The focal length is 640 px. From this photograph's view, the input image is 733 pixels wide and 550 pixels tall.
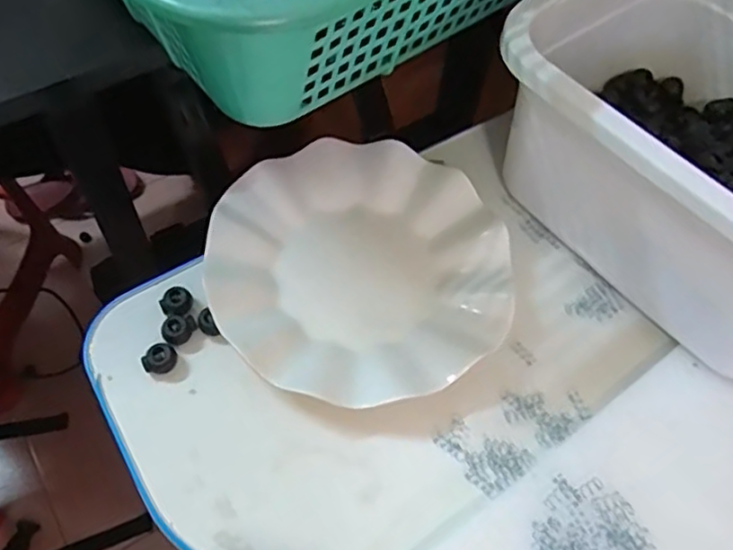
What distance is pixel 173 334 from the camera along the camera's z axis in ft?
1.221

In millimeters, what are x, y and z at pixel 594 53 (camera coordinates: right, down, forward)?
(164, -160, 470)

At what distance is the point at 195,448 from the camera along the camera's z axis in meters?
0.347

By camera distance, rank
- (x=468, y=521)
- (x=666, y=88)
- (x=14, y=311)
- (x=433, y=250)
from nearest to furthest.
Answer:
(x=468, y=521)
(x=433, y=250)
(x=666, y=88)
(x=14, y=311)

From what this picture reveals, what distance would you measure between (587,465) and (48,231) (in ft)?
3.280

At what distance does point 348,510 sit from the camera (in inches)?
13.19

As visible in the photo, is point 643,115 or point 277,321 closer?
point 277,321

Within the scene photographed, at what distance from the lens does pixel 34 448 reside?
0.989 metres

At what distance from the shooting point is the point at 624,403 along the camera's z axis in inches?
14.57

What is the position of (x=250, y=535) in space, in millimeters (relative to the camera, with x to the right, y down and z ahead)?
(-60, 134, 325)

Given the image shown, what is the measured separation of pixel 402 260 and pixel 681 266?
15.8cm

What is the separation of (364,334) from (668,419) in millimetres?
176

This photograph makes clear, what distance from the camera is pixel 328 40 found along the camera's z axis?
0.936 feet

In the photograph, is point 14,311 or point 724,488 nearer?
point 724,488

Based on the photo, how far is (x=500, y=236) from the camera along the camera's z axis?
15.83 inches

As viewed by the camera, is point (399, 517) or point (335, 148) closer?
point (399, 517)

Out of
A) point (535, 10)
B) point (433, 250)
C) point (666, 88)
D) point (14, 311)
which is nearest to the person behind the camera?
point (535, 10)

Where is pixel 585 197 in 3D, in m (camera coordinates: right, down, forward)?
(0.126, -0.045, 0.377)

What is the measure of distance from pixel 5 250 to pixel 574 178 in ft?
3.651

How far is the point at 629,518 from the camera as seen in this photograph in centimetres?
33.2

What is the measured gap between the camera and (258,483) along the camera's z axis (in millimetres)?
337

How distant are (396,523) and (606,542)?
10.5 centimetres
